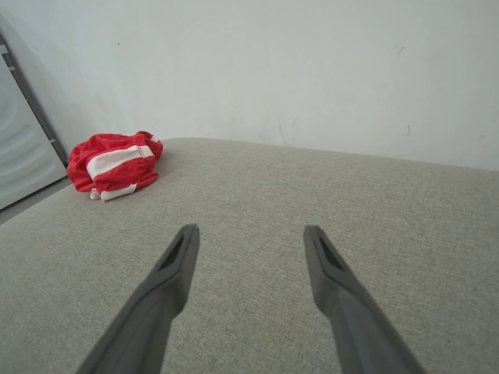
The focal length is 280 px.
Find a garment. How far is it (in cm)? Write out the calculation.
Pixel: (112, 161)
Opposite edges: (66, 169), (155, 164)
Size in the image = √((155 − 66)² + (169 − 164)²) = 89 px
True size ≈ 13.0 cm
Depth = focal length × true size / size in the image = 280 × 13.0 / 89 = 40.9 cm
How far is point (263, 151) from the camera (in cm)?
47.3
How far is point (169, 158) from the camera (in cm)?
49.5
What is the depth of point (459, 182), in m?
0.306
